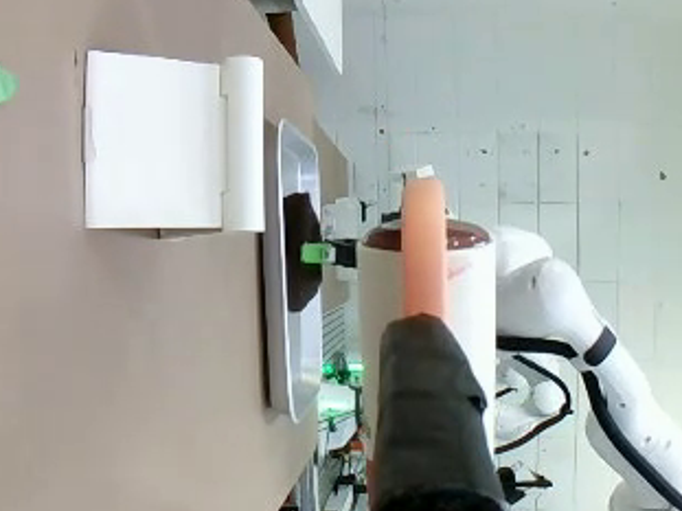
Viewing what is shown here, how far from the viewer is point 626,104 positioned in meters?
3.800

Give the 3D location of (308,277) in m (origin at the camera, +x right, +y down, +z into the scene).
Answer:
(-0.041, 0.026, 0.978)

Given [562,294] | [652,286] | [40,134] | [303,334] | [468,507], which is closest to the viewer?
[468,507]

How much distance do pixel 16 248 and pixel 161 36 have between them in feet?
0.870

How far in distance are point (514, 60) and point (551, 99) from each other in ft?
0.889

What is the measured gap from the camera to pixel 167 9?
57.6 cm

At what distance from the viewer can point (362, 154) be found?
395.1 centimetres

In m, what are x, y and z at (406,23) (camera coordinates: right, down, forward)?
(0.324, -1.185, 3.929)

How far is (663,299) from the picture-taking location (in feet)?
12.338

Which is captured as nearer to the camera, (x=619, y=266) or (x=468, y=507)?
(x=468, y=507)

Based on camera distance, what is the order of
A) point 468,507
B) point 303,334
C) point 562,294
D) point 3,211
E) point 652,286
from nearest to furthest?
point 468,507, point 3,211, point 562,294, point 303,334, point 652,286

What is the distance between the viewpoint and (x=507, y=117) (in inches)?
152.19

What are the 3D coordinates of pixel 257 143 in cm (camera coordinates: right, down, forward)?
(-5.0, -6.8, 47.9)

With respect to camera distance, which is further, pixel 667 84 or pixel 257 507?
pixel 667 84

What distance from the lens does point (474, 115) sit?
3887mm

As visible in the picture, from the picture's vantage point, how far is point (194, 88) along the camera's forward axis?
47.0 centimetres

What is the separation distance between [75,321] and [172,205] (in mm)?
90

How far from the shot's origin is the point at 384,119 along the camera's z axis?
3.942 metres

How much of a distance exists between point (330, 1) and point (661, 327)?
9.306 feet

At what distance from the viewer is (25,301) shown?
0.362 m

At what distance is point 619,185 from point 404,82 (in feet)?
3.892

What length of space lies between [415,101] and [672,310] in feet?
5.425

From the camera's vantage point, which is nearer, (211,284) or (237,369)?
(211,284)
